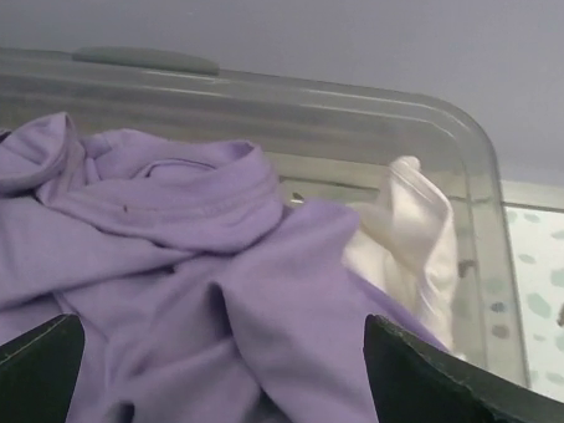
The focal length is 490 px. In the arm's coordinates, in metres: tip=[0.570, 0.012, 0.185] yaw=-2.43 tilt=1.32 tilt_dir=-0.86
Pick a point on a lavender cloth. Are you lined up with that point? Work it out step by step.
Lavender cloth: pixel (221, 309)
Spot straight below the gripper: (224, 372)
Gap right in the picture ≈ -0.001 m
Gap up in the picture ≈ 0.026 m
Picture right, in the arm's axes = (cos(yaw), sin(yaw)) = (cos(-2.43), sin(-2.43)) = (-0.757, -0.653)
Picture up, in the arm's axes = (-sin(yaw), cos(yaw)) = (0.653, -0.757)
Move = gap right * picture right + gap up * picture up = -0.001 * (-0.757, -0.653) + 0.026 * (0.653, -0.757) = (0.018, -0.019) m
Goal = tip + move = (0.570, 0.012) + (0.018, -0.019) = (0.588, -0.007) m
Distance to move = sqrt(0.018^2 + (-0.019)^2) = 0.026 m
Lined up (within 0.02 m)? 0.026 >= 0.02, so no
